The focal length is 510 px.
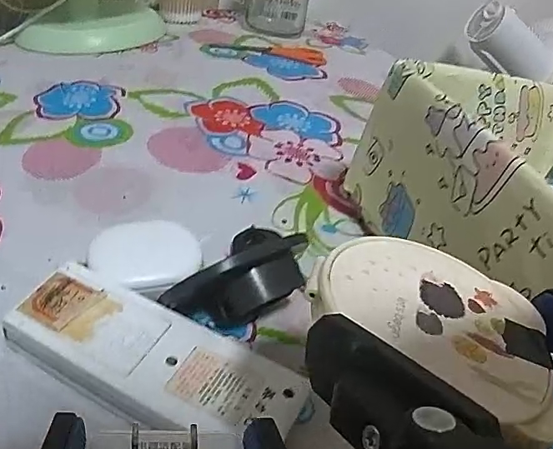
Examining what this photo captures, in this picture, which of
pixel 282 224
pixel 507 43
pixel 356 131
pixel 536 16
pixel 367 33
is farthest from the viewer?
pixel 536 16

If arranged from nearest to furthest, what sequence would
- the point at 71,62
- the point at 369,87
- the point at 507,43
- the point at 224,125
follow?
the point at 224,125, the point at 71,62, the point at 369,87, the point at 507,43

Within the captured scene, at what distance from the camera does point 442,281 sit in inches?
5.78

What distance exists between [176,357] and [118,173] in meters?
0.163

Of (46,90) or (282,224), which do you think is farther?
(46,90)

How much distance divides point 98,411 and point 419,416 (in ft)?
0.479

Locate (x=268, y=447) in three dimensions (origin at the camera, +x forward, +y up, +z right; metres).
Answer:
(0.098, -0.045, 0.000)

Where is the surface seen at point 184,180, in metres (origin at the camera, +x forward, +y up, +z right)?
(0.314, 0.028, -0.056)

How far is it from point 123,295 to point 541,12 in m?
1.109

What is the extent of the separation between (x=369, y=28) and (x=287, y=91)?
0.446m

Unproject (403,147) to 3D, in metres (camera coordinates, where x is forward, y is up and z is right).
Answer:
(0.260, 0.040, 0.067)

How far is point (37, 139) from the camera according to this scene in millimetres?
331

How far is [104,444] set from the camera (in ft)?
0.342

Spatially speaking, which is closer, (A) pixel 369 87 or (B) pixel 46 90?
(B) pixel 46 90

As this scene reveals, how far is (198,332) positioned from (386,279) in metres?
0.088

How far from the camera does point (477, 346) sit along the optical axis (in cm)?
12.4

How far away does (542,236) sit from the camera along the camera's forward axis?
18.4 cm

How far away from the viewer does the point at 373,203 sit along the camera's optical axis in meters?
0.291

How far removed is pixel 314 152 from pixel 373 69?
24.5cm

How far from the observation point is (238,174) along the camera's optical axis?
1.086 feet

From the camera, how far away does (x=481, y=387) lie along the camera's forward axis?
0.110 m

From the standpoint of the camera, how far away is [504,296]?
0.499ft
